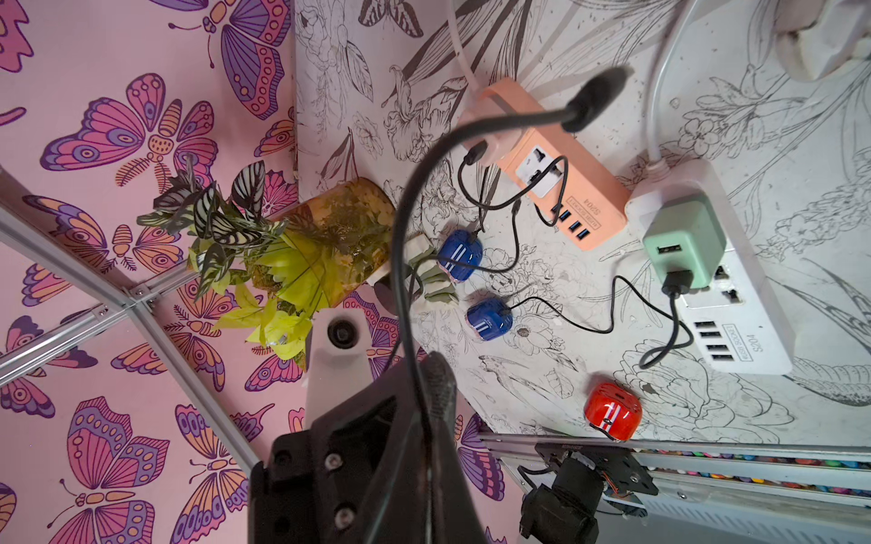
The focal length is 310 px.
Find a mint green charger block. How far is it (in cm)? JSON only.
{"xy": [683, 240], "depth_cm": 17.8}
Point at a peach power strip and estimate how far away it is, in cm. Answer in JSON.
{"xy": [572, 190], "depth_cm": 25.5}
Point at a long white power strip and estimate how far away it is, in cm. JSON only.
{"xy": [735, 330], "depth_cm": 22.8}
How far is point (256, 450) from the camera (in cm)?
62.7
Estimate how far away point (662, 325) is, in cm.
29.8
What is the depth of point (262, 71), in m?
0.490
